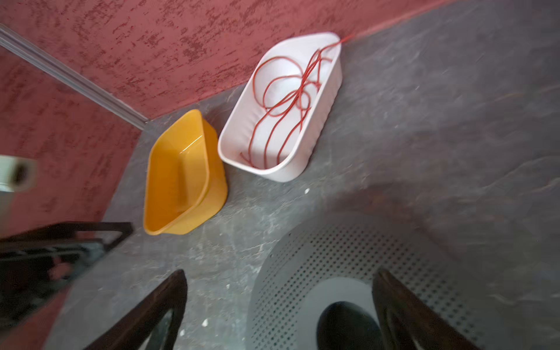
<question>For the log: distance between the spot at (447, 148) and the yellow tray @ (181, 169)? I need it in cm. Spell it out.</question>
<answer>fifty centimetres</answer>
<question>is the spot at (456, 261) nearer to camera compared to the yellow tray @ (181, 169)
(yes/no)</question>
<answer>yes</answer>
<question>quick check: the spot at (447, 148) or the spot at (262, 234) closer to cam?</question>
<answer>the spot at (447, 148)</answer>
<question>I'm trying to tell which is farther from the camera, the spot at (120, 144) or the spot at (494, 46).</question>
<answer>the spot at (120, 144)</answer>
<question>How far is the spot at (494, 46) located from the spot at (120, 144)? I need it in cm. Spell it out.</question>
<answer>ninety-seven centimetres</answer>
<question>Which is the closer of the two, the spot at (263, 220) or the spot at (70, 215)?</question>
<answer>the spot at (263, 220)</answer>
